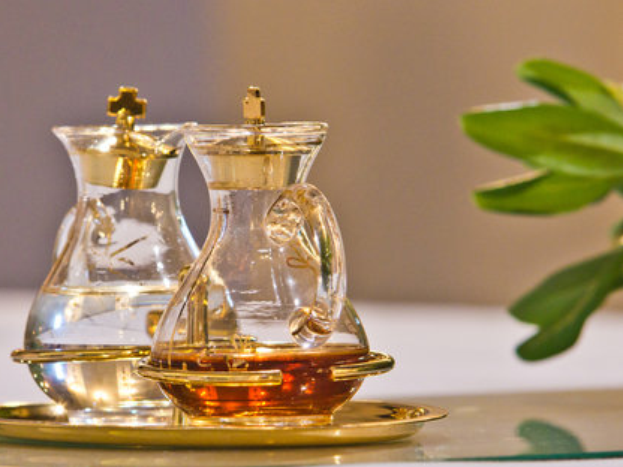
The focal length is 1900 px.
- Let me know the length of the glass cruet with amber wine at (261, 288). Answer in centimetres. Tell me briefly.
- At full length, the glass cruet with amber wine at (261, 288) measures close to 12.6 cm.
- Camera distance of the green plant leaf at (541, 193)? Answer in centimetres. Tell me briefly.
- The estimated depth of the green plant leaf at (541, 193) from the camera is 91.1 cm.
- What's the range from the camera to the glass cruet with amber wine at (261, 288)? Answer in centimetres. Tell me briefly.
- The camera is separated from the glass cruet with amber wine at (261, 288) by 71.4 cm.
